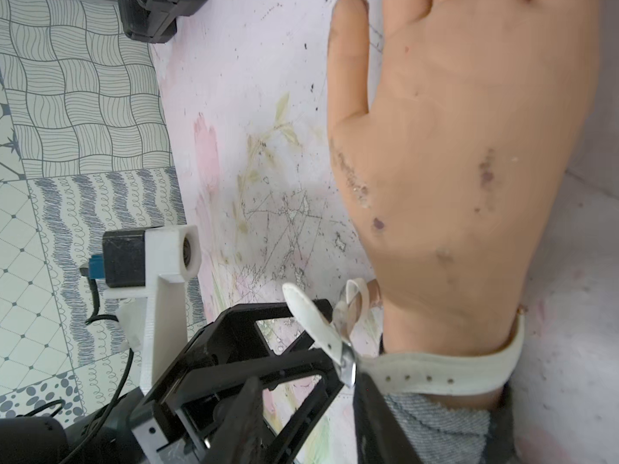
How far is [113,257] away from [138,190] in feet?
1.788

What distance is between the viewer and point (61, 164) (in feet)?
1.818

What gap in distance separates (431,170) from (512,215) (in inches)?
1.00

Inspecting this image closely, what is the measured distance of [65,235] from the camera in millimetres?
562

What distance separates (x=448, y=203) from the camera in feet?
0.298

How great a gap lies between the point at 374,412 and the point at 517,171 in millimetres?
72

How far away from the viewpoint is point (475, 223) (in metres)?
0.087

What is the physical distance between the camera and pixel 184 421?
0.128 m

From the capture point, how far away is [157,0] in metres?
0.290

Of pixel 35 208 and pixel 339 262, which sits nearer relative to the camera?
pixel 339 262

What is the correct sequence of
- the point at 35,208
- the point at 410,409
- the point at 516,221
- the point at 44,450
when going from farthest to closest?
1. the point at 35,208
2. the point at 44,450
3. the point at 410,409
4. the point at 516,221

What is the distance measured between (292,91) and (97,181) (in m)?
0.562

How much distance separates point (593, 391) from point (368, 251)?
0.090 m

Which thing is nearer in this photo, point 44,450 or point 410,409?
point 410,409

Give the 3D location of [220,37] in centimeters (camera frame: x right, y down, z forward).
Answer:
(-9.5, -19.2, 30.3)

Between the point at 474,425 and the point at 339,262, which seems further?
the point at 339,262

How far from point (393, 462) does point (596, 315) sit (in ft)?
0.294

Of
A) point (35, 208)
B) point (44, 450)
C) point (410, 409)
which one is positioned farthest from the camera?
point (35, 208)

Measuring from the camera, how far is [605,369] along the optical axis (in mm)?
102

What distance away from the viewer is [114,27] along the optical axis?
0.593m

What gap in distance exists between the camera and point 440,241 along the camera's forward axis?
9.3 centimetres

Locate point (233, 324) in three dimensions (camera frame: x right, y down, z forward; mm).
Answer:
(-59, 67, 224)

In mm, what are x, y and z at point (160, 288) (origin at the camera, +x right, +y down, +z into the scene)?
(-86, 30, 166)
